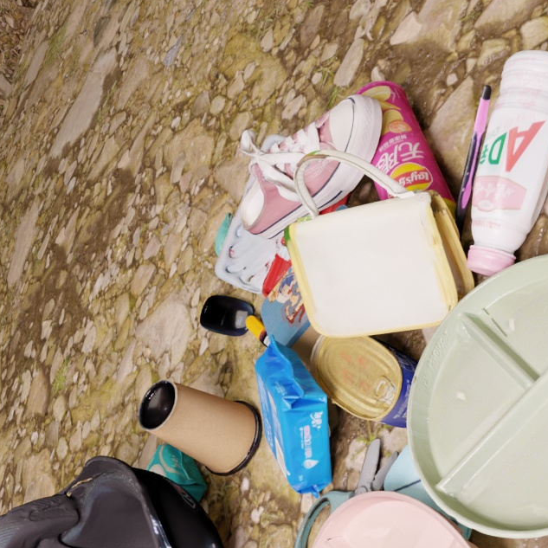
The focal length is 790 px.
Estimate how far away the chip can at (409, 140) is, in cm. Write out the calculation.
Edges: (390, 81), (450, 210)
Real size parallel to the image plane ≈ 15.0 cm
Size in pixels = sqrt((450 - 390)^2 + (210 - 81)^2) = 142 px
Depth = focal length * real size / size in pixels = 790 * 15.0 / 142 = 83.5 cm
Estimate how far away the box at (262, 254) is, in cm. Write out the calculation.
Edges: (347, 191), (257, 294)
Real size parallel to the image plane ≈ 16.9 cm
Size in pixels = sqrt((347 - 257)^2 + (294 - 191)^2) = 137 px
Depth = focal length * real size / size in pixels = 790 * 16.9 / 137 = 97.5 cm
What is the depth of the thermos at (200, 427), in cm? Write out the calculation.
Edges: (138, 410), (258, 446)
Real size parallel to the image plane ≈ 14.6 cm
Size in pixels = sqrt((258 - 138)^2 + (446 - 410)^2) = 125 px
Depth = focal length * real size / size in pixels = 790 * 14.6 / 125 = 92.3 cm
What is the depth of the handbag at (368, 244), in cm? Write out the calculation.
Edges: (286, 246), (462, 246)
Real size parallel to the image plane ≈ 16.4 cm
Size in pixels = 462 - 286 = 176 px
Depth = focal length * real size / size in pixels = 790 * 16.4 / 176 = 73.6 cm
